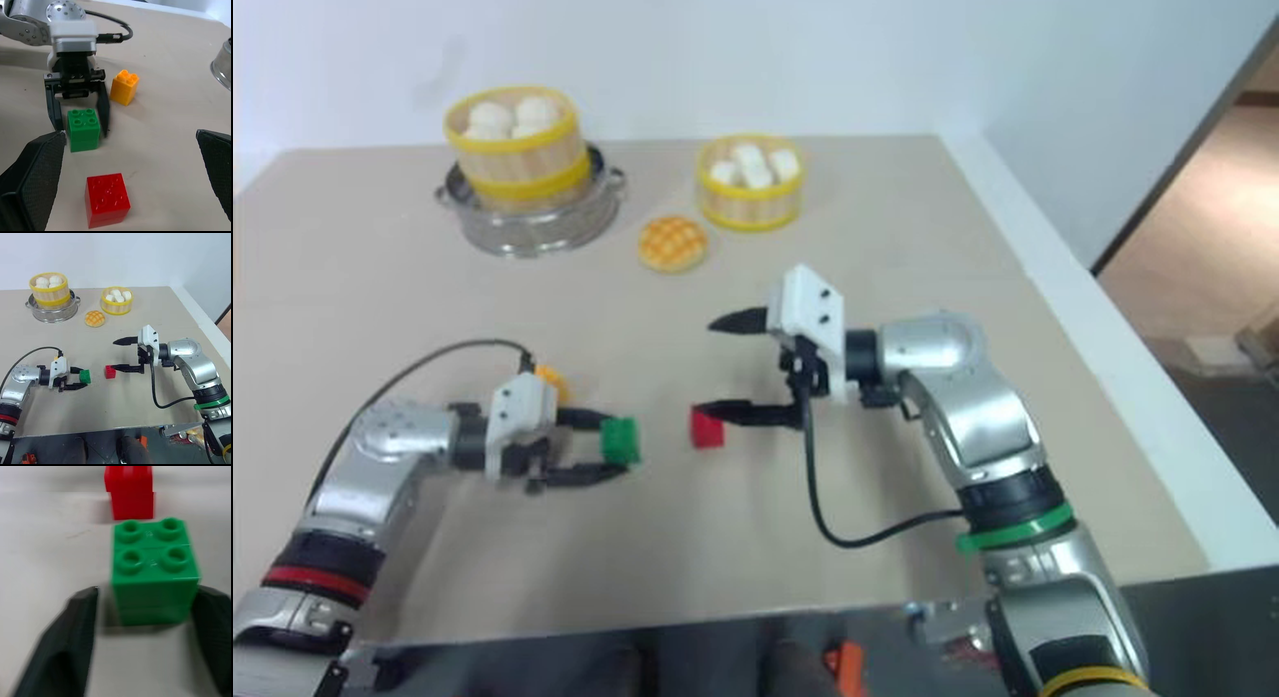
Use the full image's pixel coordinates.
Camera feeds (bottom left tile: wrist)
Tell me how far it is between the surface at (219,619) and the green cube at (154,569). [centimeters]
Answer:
approximately 3.2 centimeters
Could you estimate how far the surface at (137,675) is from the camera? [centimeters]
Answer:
approximately 8.1 centimeters
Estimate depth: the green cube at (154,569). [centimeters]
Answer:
approximately 7.3 centimeters
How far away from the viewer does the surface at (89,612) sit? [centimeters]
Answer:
approximately 8.5 centimeters
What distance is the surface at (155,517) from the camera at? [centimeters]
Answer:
approximately 14.3 centimeters
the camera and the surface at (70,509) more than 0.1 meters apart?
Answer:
yes
